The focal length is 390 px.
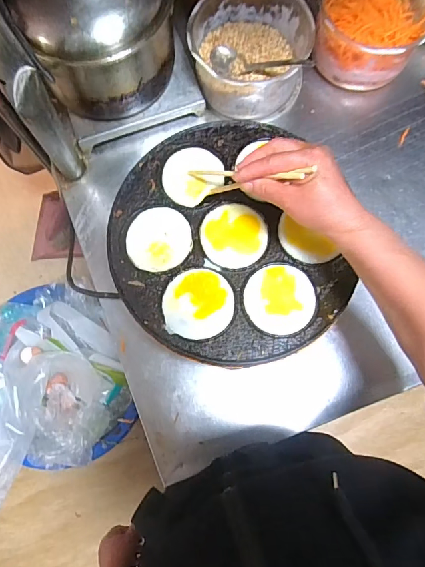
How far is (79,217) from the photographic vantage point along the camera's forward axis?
0.63m

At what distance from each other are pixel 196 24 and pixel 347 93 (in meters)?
0.27

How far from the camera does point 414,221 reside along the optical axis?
62.8 centimetres

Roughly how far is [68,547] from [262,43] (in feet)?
4.75

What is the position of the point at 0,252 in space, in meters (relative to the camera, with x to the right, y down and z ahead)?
(-0.789, -0.113, 1.441)

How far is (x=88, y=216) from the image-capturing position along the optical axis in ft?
2.07

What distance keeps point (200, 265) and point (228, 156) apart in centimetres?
15.6

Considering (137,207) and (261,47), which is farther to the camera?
(261,47)

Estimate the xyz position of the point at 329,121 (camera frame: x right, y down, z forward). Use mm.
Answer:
(189, -260, 668)

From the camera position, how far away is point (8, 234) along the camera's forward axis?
4.747 ft

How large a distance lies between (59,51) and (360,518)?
604 millimetres

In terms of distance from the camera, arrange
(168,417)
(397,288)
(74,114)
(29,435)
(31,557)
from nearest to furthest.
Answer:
(397,288) → (168,417) → (74,114) → (29,435) → (31,557)

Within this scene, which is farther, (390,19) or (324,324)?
(390,19)

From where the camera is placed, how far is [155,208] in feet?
1.70

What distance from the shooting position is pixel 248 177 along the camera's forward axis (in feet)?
1.34

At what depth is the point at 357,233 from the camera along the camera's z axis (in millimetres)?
386

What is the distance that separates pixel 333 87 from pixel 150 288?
1.542ft

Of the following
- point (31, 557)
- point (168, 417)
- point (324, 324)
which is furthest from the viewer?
point (31, 557)

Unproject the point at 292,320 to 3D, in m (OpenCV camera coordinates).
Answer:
(0.098, 0.046, 0.486)

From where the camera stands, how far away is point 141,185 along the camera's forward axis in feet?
1.74

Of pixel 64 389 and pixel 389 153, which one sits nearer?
pixel 389 153

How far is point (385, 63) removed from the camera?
24.62 inches

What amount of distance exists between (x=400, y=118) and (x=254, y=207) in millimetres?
330
